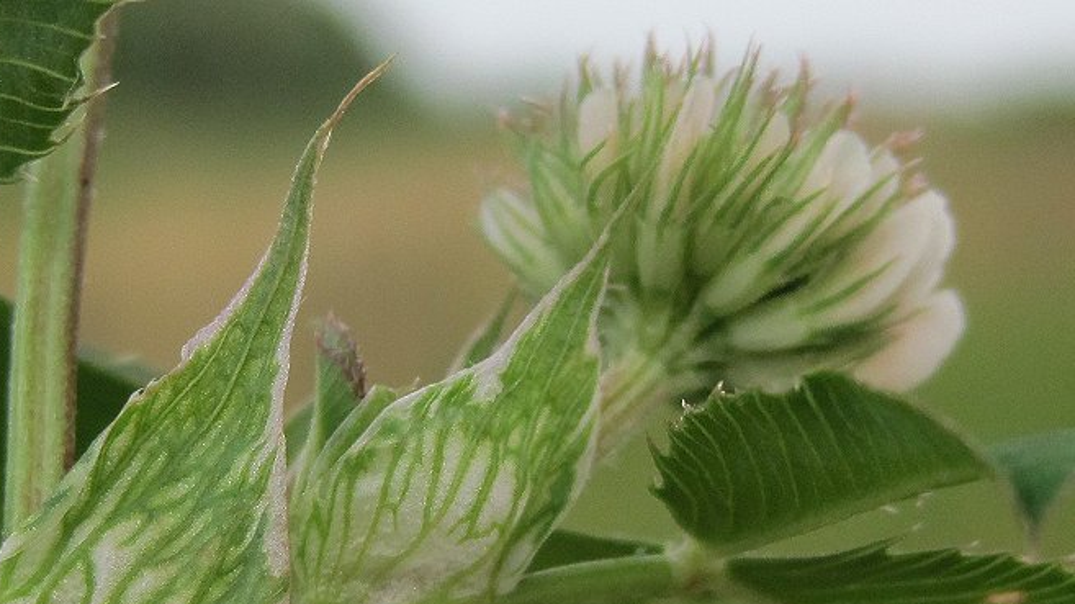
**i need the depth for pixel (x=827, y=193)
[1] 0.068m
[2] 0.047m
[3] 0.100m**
1

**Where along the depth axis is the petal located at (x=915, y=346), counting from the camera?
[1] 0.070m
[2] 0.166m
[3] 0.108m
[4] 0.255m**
1

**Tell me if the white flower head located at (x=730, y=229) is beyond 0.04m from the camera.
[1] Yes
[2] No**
1

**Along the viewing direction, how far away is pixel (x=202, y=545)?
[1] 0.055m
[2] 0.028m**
1

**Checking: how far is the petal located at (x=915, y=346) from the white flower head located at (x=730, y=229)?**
0.007m

